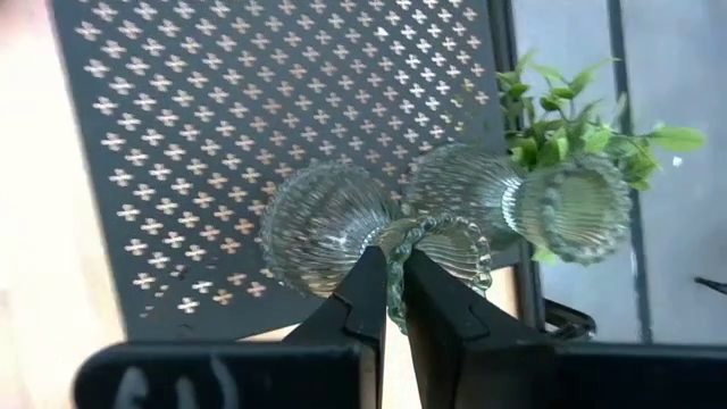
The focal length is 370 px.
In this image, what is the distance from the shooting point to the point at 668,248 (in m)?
1.586

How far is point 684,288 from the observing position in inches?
63.77

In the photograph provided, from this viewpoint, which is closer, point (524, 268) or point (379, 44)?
point (379, 44)

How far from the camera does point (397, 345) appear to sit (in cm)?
35.3

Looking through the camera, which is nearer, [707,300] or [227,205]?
[227,205]

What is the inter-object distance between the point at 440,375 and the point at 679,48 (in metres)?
2.159

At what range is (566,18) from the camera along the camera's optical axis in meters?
1.414

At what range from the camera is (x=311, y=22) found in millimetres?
186

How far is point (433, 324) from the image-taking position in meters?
0.074

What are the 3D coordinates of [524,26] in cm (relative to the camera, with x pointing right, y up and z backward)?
(60.3, 66.6, -136.3)

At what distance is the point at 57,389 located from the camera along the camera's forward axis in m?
0.276

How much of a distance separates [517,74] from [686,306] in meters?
1.975

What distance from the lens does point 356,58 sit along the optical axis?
193 millimetres

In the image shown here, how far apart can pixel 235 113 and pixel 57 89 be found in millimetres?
193

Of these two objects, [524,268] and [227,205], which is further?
[524,268]

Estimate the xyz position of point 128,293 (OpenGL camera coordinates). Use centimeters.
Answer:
(-10.6, -4.0, -16.6)

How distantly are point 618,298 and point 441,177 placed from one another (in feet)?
5.654
